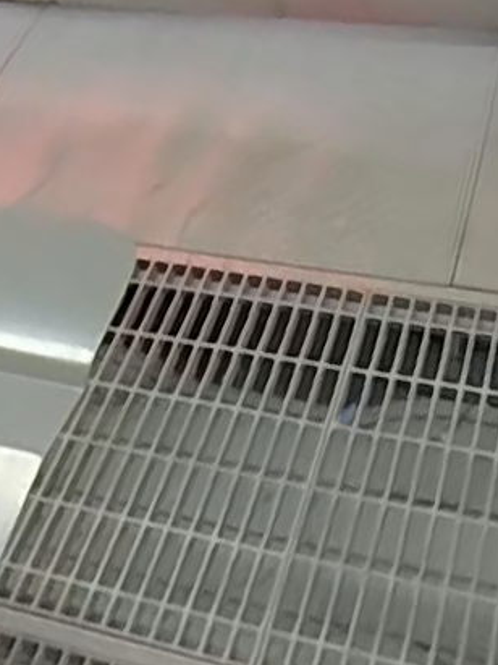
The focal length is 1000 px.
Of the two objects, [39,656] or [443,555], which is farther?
[443,555]

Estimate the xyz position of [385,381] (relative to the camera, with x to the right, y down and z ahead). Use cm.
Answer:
(23.4, 8.0, 173.0)

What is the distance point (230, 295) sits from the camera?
1860mm

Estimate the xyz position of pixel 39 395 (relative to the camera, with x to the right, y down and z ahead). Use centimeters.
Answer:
(-21.2, 6.1, 105.6)

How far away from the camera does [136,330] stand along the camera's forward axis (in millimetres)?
1859

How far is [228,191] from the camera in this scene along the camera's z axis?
197.7 cm

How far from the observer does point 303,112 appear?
2.18 meters

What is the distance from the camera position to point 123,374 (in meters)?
2.00

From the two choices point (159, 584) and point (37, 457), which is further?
point (159, 584)

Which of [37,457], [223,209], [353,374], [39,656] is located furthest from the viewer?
[223,209]

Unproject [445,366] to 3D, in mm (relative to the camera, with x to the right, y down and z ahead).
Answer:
(339, 57, 1738)

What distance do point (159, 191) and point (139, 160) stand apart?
79 millimetres

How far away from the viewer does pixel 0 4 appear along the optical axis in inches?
96.73

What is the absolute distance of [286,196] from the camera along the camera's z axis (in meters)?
1.95

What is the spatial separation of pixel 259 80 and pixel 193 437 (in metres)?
0.79

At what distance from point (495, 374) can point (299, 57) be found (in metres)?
0.82

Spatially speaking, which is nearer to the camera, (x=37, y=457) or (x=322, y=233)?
(x=37, y=457)

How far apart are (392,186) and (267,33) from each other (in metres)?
0.50

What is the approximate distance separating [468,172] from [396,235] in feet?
0.57

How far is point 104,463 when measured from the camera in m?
1.94

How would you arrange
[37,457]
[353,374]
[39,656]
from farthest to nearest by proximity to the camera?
[353,374]
[39,656]
[37,457]

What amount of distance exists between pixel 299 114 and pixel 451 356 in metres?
0.73

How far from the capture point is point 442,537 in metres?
1.79
